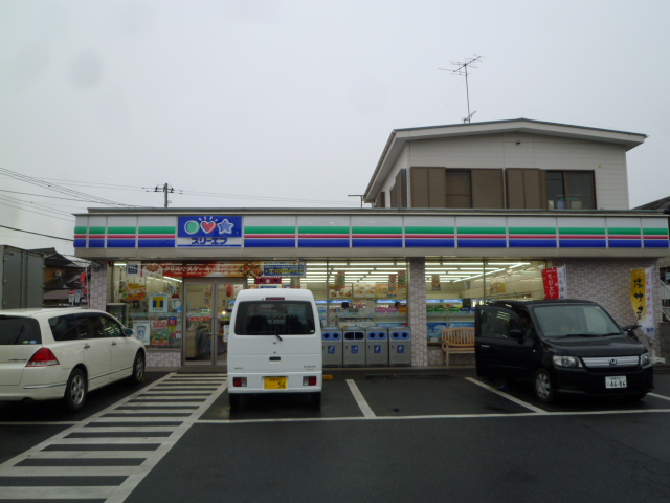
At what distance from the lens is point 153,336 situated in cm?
1399

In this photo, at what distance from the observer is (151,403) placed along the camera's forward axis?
9375 mm

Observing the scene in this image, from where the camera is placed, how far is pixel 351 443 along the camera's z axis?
6.67m

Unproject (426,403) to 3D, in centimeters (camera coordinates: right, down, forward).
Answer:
(166, 276, 922)

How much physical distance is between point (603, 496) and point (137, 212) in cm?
1198

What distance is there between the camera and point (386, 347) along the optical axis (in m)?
13.5

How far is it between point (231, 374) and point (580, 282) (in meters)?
10.7

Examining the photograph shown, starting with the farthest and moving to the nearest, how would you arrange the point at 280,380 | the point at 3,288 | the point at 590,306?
the point at 3,288 → the point at 590,306 → the point at 280,380

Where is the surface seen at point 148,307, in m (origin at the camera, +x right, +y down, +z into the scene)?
(-5.16, 1.55, 14.06)

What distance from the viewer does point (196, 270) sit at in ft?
46.2

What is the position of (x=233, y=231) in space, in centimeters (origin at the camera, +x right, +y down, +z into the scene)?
(-266, -54, 1340)

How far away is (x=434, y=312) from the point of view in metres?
14.1

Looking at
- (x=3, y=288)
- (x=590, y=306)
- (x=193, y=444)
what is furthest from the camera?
(x=3, y=288)

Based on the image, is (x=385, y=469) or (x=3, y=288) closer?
(x=385, y=469)

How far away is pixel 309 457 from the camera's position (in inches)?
239

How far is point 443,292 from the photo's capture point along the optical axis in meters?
14.2

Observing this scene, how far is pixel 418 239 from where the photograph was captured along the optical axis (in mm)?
13516

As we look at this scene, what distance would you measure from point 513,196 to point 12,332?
1330cm

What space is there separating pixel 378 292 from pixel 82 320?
7673 millimetres

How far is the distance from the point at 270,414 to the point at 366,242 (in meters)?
6.09

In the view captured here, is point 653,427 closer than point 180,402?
Yes

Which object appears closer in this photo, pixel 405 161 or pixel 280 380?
pixel 280 380

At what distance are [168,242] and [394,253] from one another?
5.93 m
